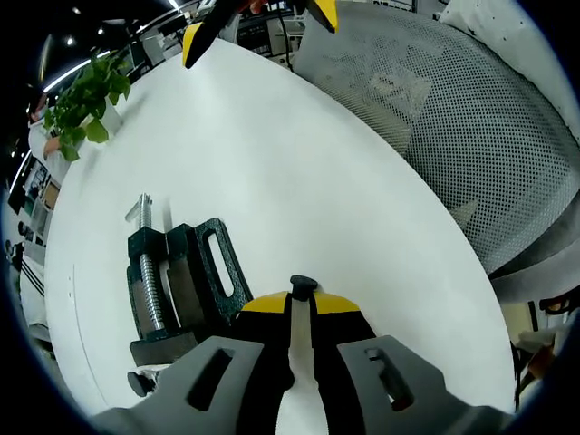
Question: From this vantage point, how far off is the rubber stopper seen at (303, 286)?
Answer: 12.2 cm or so.

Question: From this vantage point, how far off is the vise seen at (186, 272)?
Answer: 11.7 cm or so.

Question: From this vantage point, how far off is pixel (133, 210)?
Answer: 15.5 cm or so.

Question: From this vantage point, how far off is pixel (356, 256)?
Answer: 13.5 cm or so.

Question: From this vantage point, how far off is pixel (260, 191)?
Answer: 17.2 cm or so.

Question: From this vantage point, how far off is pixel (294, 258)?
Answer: 14.0 cm or so.

